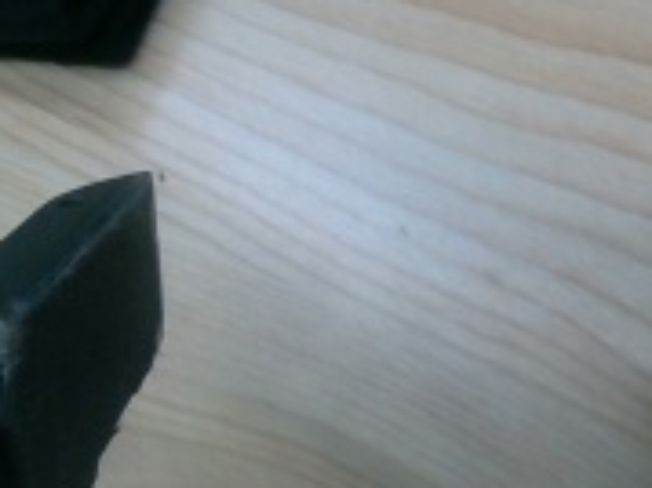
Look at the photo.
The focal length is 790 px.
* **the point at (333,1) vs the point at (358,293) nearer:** The point at (358,293).
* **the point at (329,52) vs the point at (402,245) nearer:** The point at (402,245).
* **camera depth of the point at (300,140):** 15.5 cm.
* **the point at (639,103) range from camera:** 14.4 cm.
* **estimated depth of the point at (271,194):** 15.0 cm.
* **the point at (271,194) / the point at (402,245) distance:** 2.8 cm.
